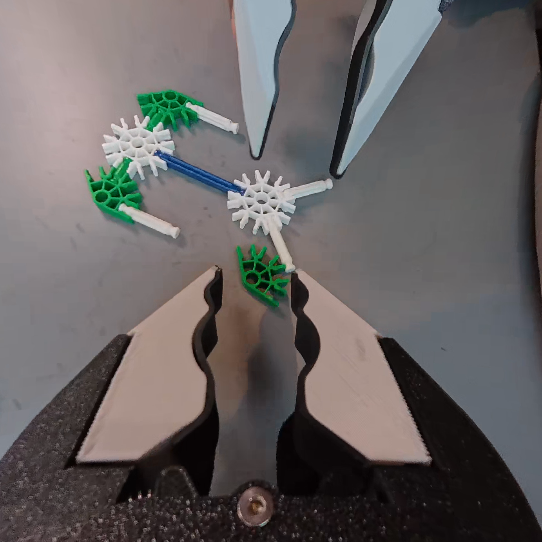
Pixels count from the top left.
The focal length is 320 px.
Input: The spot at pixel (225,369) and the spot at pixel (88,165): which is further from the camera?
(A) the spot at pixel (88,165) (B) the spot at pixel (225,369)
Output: A
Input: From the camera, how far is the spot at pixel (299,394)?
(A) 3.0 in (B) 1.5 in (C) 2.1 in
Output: A
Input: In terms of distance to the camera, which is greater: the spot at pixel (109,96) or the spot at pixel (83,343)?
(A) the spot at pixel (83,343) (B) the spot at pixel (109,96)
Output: B
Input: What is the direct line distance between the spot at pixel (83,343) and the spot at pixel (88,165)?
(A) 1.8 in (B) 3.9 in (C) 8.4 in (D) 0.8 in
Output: B
